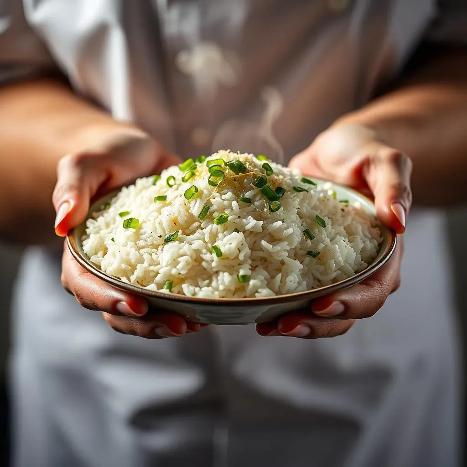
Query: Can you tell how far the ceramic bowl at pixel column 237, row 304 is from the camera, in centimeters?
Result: The depth is 48.9 cm.
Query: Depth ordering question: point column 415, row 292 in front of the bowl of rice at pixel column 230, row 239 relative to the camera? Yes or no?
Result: no
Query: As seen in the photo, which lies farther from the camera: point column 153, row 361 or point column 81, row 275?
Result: My answer is point column 153, row 361.
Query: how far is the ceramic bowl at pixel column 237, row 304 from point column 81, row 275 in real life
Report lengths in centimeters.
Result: roughly 12.6 cm
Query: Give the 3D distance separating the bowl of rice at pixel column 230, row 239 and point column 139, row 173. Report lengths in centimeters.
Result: That's roughly 19.7 cm.
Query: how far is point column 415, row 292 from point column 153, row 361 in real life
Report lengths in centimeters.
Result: Roughly 26.1 cm.
